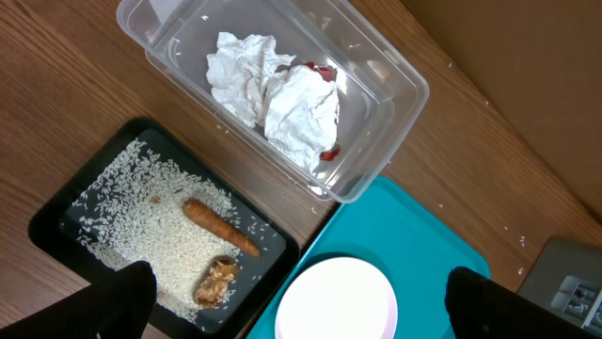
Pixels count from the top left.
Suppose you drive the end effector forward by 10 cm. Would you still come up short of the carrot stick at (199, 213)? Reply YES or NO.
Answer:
YES
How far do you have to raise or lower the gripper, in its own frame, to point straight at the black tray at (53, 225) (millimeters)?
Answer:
Down: 146 mm
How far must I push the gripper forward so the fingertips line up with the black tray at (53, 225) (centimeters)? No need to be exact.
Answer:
22 cm
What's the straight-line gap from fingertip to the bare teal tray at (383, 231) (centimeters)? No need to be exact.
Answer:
40 cm
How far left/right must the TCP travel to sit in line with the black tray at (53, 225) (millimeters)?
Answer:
Left: 299 mm
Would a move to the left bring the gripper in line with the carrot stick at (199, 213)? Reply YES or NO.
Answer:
YES
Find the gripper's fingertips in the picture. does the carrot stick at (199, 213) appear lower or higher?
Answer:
Higher
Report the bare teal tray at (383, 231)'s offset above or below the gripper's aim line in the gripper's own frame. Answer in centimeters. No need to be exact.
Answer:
Down: 22 cm
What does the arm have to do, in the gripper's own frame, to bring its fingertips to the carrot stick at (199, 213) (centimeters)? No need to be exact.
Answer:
Left: 13 cm, down: 14 cm and forward: 25 cm
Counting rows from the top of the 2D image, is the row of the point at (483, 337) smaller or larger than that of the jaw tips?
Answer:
Larger
